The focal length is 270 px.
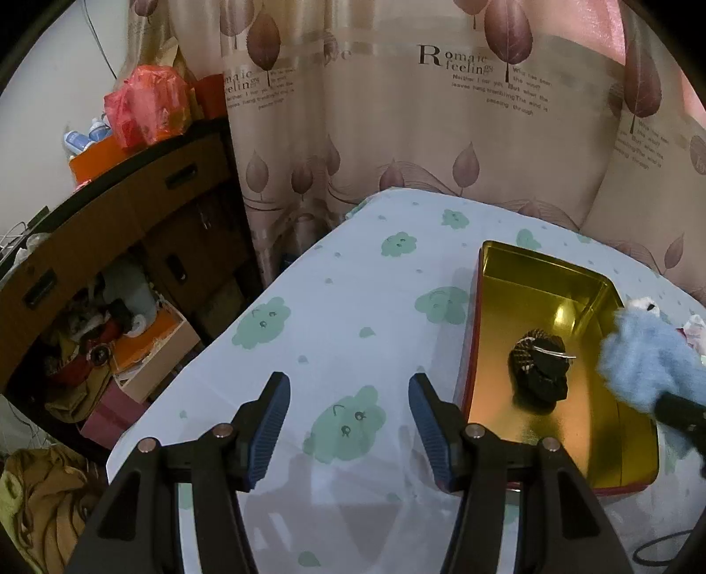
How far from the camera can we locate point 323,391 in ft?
0.655

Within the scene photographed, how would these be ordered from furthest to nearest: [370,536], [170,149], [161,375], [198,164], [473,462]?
[161,375] → [198,164] → [170,149] → [370,536] → [473,462]

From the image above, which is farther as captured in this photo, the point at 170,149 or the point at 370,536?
the point at 170,149

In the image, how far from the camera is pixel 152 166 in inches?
16.84

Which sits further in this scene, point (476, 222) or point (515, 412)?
point (476, 222)

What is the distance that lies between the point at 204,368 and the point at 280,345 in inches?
2.98

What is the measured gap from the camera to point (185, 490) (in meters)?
0.136

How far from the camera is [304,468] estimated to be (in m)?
0.156

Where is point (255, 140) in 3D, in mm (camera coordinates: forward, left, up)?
(439, 183, 320)

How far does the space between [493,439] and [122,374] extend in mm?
805

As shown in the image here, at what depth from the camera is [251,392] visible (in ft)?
0.657

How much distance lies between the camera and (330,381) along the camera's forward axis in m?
0.206

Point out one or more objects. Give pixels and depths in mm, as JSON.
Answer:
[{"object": "bed sheet", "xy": [336, 309], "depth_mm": 260}, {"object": "gold metal tin", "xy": [543, 287], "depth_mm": 256}, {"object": "brown cabinet", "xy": [124, 230], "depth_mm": 416}, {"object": "leaf-print curtain", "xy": [397, 111], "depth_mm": 394}]

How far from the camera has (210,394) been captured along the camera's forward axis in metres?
0.197

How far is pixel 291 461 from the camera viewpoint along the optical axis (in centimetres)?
16.0

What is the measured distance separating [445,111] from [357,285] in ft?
1.172

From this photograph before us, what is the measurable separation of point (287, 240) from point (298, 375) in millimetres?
539

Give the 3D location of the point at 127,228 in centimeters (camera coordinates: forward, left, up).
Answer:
(42.2, 47.6, 16.2)
